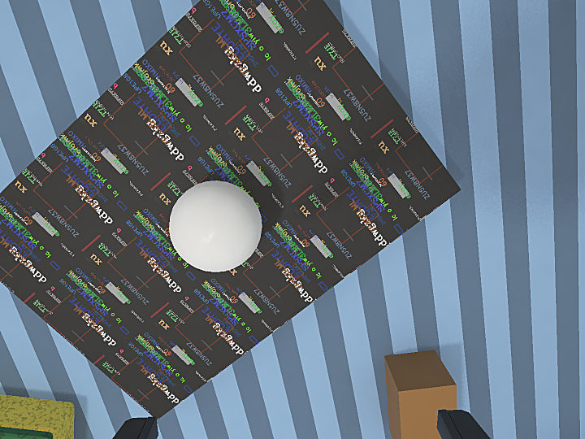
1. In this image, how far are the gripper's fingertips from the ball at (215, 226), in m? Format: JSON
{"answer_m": 0.088}
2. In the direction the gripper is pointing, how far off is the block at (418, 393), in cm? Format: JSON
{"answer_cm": 10.2}
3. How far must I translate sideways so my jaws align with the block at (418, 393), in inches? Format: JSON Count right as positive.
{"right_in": 2.7}
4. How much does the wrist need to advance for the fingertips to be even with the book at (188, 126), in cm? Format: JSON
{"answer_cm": 11.6}
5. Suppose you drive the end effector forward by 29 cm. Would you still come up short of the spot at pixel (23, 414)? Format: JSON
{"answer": false}
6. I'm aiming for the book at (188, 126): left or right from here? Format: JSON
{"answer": "left"}
